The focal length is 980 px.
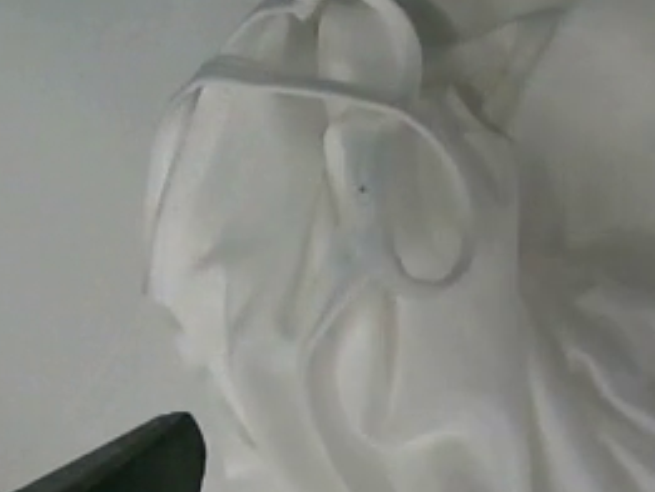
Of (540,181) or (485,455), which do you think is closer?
(485,455)

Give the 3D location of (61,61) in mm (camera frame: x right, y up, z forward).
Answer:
(-77, 54, 312)

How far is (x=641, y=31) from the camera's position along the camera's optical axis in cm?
23.1

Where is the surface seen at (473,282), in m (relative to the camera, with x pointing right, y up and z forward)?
(0.032, -0.008, 0.210)

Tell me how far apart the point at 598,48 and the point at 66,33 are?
0.527 feet

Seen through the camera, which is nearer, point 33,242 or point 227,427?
point 227,427

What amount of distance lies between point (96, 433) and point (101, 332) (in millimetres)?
32

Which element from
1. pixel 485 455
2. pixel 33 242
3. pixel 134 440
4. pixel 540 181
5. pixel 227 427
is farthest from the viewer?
pixel 33 242

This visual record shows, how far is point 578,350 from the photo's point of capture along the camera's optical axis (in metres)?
0.21

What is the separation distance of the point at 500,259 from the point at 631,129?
0.05m

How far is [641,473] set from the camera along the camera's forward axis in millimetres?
212

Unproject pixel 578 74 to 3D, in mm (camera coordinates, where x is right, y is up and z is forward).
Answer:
(62, 42, 238)

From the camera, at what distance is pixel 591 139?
0.24 metres

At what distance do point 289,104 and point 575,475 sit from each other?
0.11 m

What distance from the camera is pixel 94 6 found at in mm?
305

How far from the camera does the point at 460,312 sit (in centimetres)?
21.3

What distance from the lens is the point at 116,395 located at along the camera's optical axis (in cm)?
30.9

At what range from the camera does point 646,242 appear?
23.2 cm

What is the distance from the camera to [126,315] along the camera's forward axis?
1.003 feet

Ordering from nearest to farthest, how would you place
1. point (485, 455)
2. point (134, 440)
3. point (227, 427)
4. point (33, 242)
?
point (134, 440), point (485, 455), point (227, 427), point (33, 242)

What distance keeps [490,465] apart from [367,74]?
0.314ft

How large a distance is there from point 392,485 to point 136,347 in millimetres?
103

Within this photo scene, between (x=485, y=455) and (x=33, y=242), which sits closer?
(x=485, y=455)
